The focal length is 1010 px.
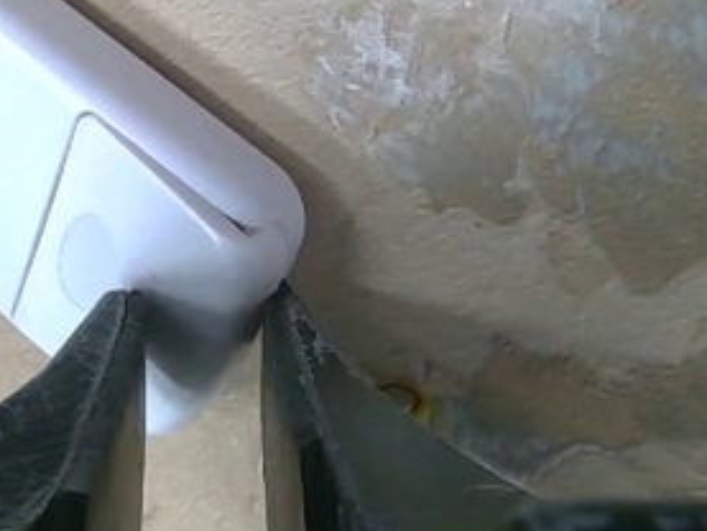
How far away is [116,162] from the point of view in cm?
13.5

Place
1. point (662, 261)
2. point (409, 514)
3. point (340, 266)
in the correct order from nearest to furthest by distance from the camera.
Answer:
point (409, 514) < point (662, 261) < point (340, 266)

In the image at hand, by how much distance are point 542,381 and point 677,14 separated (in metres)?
0.054

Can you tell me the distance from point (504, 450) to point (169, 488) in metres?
0.070

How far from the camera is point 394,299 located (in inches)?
5.92

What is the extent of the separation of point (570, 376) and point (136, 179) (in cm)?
6.5

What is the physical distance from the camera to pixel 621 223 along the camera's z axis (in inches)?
5.13

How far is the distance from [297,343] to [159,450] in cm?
7.4

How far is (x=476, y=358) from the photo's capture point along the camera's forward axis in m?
0.149

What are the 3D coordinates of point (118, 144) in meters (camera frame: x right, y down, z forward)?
(-0.032, -0.017, 0.134)

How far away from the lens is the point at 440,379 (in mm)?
153

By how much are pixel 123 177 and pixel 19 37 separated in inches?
1.02

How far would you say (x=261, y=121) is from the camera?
147 mm

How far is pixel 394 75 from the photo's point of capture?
0.134 meters

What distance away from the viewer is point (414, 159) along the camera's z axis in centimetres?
13.9

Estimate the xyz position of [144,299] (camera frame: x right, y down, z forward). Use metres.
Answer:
(-0.030, 0.005, 0.143)

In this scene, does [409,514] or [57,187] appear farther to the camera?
[57,187]

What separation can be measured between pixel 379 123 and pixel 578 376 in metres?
0.044

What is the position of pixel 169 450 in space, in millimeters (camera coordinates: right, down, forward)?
(-34, 34, 187)

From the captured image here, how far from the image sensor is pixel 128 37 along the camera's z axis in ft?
0.493

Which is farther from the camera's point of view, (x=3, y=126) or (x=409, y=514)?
(x=3, y=126)

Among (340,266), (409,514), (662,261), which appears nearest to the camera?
(409,514)

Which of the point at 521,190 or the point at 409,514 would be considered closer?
the point at 409,514
